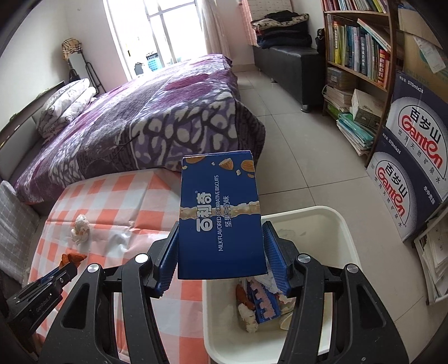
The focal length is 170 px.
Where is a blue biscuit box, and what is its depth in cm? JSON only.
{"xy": [221, 216], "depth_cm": 10.6}
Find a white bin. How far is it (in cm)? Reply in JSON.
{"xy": [346, 232], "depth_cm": 20.5}
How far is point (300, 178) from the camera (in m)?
0.623
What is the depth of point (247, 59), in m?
1.824
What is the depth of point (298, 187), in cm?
59.6
